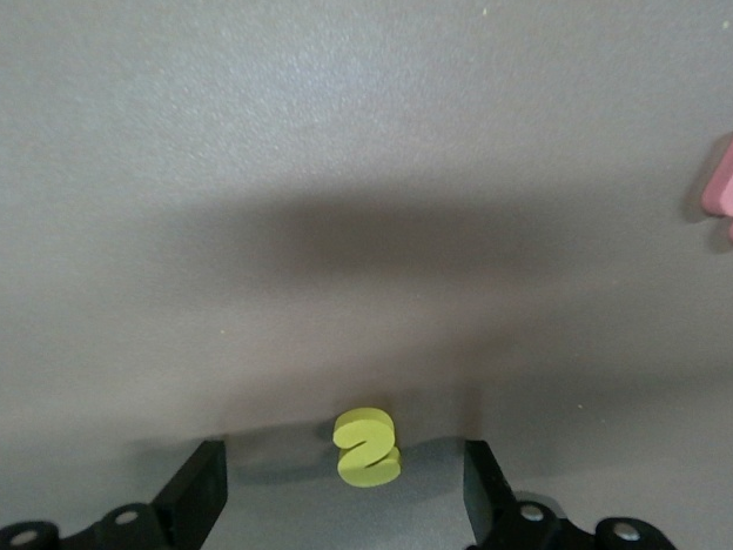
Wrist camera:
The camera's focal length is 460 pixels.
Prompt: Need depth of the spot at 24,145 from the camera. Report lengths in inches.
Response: 4.9 in.

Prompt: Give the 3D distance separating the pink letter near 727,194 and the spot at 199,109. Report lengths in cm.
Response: 14.8 cm.

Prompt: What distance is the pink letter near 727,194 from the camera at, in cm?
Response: 12.5 cm.

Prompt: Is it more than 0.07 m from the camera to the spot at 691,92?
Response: Yes.

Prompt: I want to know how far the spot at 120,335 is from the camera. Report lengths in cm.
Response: 13.8 cm.

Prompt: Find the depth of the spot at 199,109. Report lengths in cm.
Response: 12.3 cm.

